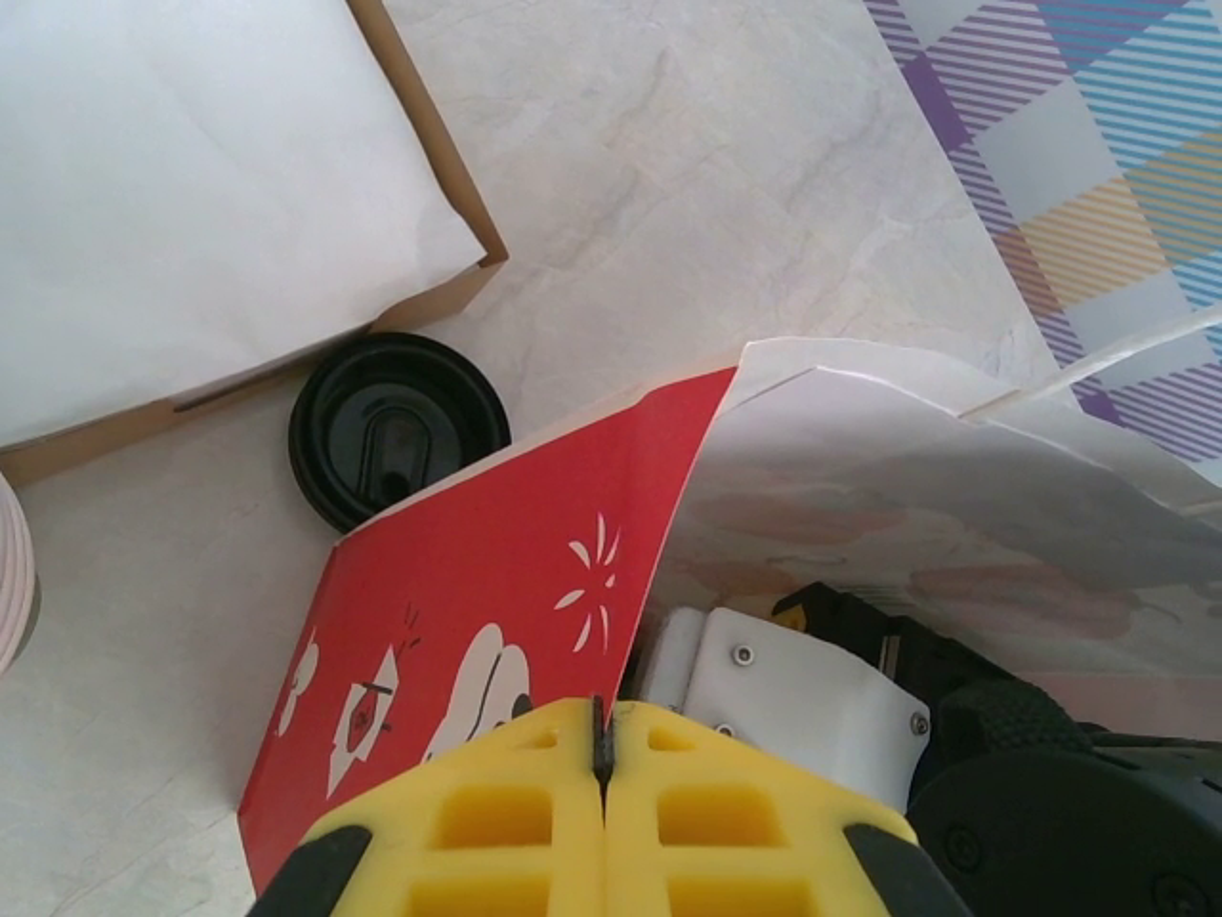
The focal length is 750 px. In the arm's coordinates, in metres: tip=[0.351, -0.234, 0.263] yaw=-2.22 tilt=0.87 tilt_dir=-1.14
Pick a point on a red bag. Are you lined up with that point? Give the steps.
Red bag: pixel (478, 612)
Going straight down, the gripper lands at: (469, 725)
Offset right in the image ≈ 0.001 m
Offset up in the image ≈ 0.021 m
Image right, in the arm's axes = (cos(yaw), sin(yaw)) = (cos(-2.22), sin(-2.22)) = (-0.605, -0.797)
Image up, in the arm's axes = (-sin(yaw), cos(yaw)) = (0.797, -0.605)
Move = offset right × image right + offset up × image up = 0.001 × (-0.605, -0.797) + 0.021 × (0.797, -0.605) = (0.016, -0.014) m
Goal = tip + move = (0.351, -0.234) + (0.016, -0.014) = (0.367, -0.248) m
Distance to move = √(0.016² + (-0.014)²) = 0.021 m
Lined up (within 0.02 m)? 0.021 ≥ 0.02, so no
